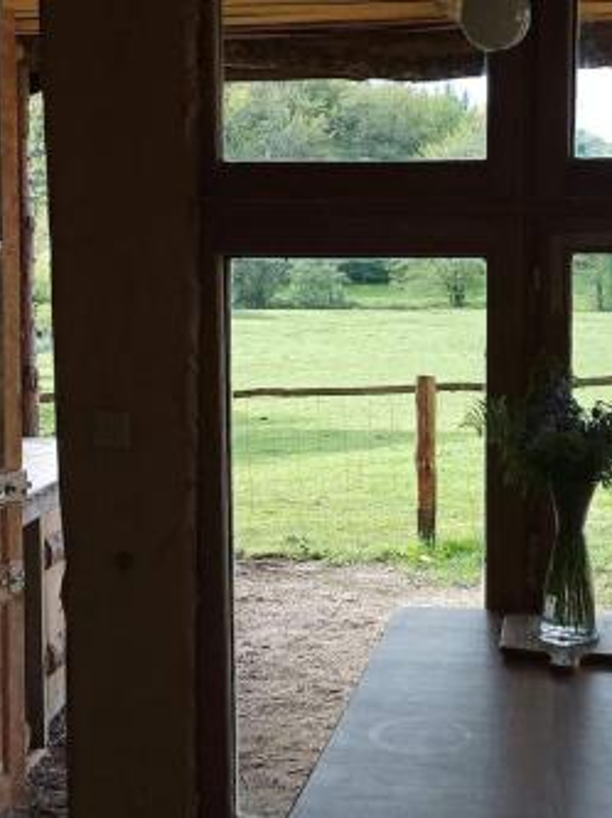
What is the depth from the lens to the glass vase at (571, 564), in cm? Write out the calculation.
Opposite edges: (568, 481), (567, 648)
Real size across the view ≈ 33.3 cm
Size in the image = √((568 - 567)² + (648 - 481)²) = 167 px
Focal length ≈ 1360 px
Depth = focal length × real size / size in the image = 1360 × 33.3 / 167 = 271.2 cm
